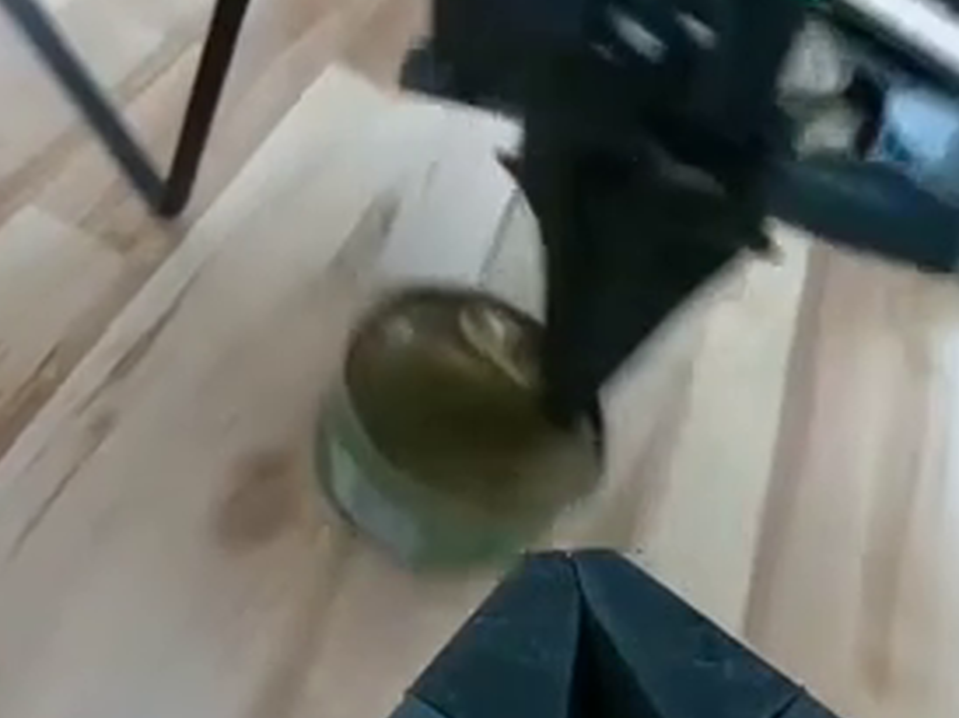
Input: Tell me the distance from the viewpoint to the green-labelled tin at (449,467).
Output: around 31.9 centimetres
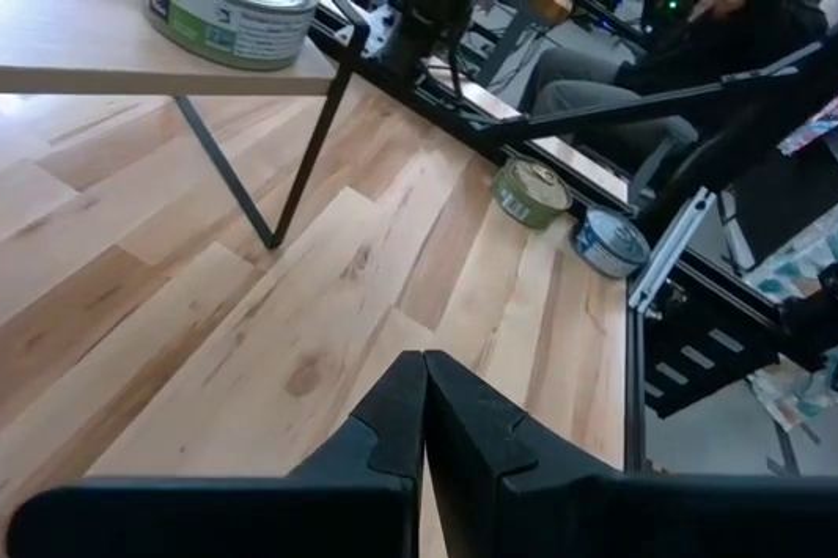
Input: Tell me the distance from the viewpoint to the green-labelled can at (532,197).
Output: around 55.2 centimetres
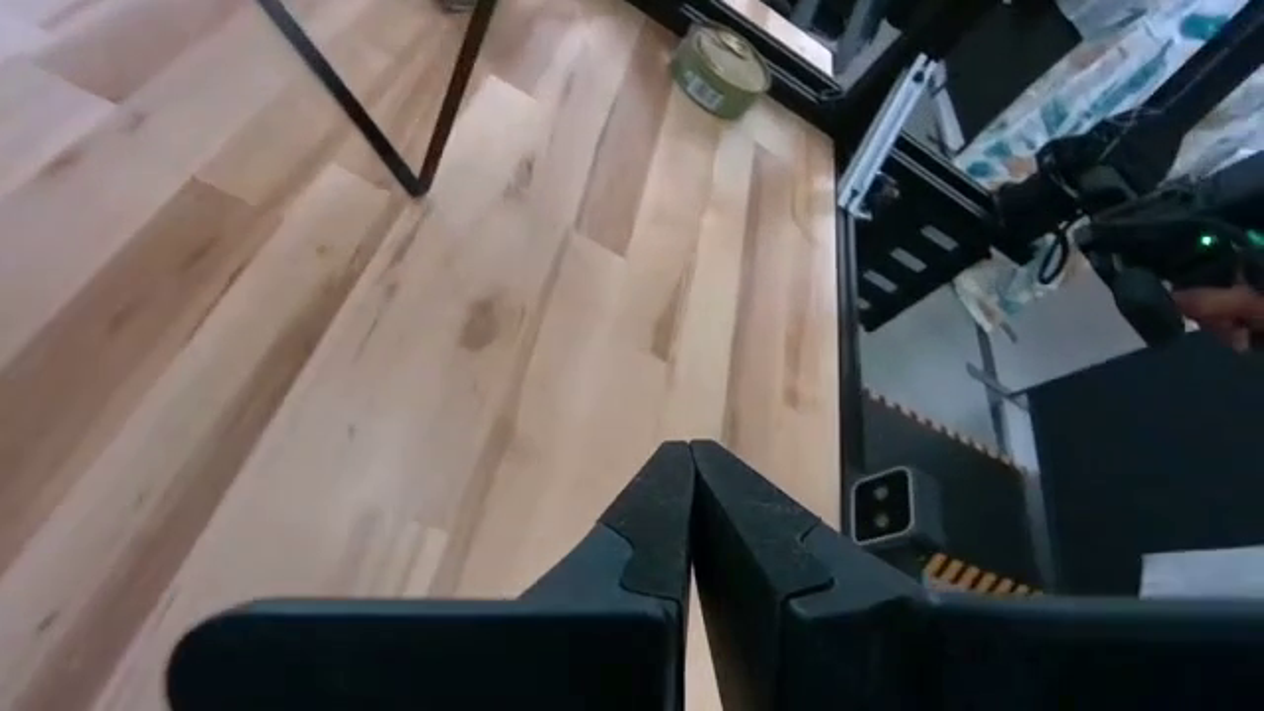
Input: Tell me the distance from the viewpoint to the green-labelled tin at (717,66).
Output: around 55.1 centimetres
